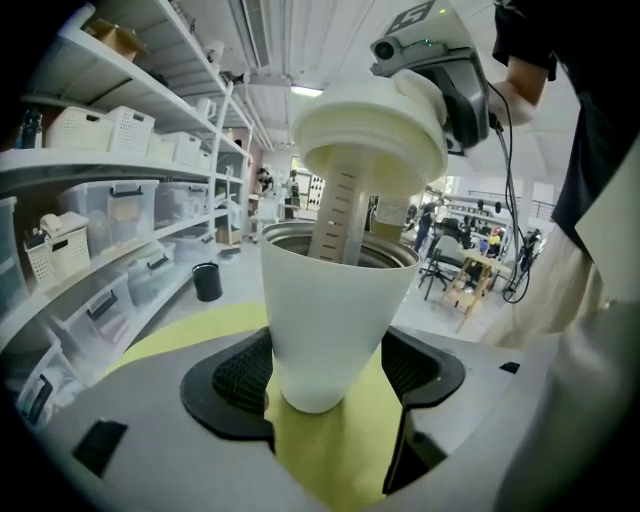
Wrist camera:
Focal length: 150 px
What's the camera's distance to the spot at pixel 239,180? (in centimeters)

It's 188.3 centimeters away.

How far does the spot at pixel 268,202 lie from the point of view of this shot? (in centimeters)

Its depth is about 276.5 centimeters.

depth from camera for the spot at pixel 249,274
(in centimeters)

Roughly 160.6 centimeters from the viewpoint.

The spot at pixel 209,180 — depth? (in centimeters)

Close to 116.1 centimeters.

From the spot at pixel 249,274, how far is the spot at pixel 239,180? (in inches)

I'd say 54.7 inches.

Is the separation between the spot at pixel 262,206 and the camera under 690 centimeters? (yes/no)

yes

